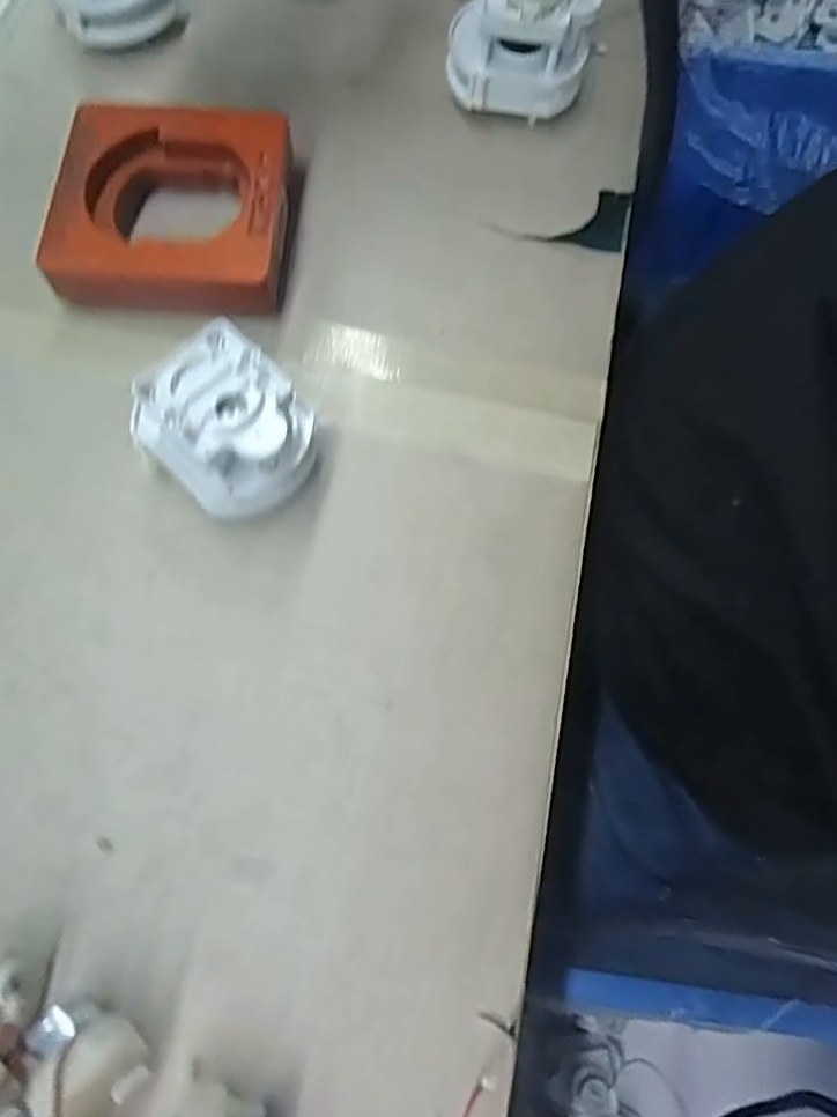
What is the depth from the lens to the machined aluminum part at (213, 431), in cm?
27.4
